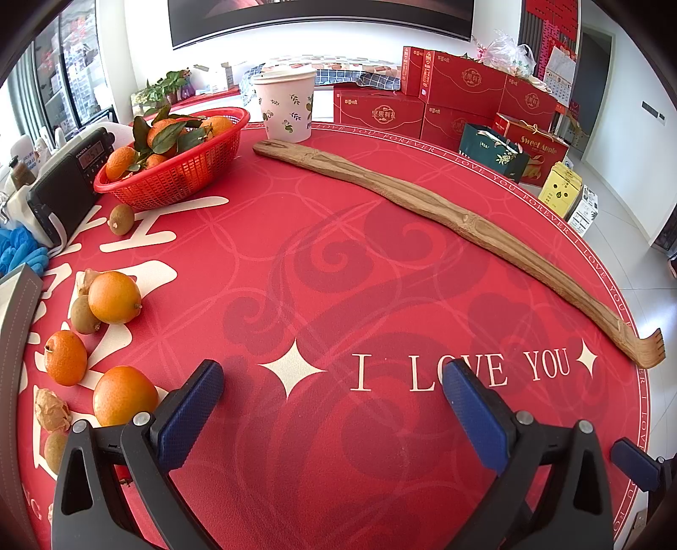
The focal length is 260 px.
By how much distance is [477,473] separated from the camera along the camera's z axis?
0.081 meters

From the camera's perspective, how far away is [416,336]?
0.123 meters

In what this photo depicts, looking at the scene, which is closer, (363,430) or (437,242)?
(363,430)

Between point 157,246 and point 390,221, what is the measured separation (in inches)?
6.83

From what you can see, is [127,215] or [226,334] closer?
[226,334]

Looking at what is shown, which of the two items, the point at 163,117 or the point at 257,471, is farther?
the point at 163,117

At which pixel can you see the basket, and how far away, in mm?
(178, 178), 165 mm

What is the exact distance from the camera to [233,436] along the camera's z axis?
0.094 meters

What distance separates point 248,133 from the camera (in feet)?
0.946

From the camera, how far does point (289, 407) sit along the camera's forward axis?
0.103 m

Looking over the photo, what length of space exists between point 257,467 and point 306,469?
2.1cm

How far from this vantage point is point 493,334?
0.398 feet

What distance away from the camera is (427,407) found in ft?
0.335

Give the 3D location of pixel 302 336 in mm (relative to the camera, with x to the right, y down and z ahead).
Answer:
(-14, 23, 124)

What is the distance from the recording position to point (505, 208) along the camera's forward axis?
0.628 ft

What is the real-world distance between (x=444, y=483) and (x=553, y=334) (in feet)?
0.374

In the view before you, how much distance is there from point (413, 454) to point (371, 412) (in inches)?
1.07

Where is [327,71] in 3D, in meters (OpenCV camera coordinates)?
(-0.023, -1.094, 0.966)
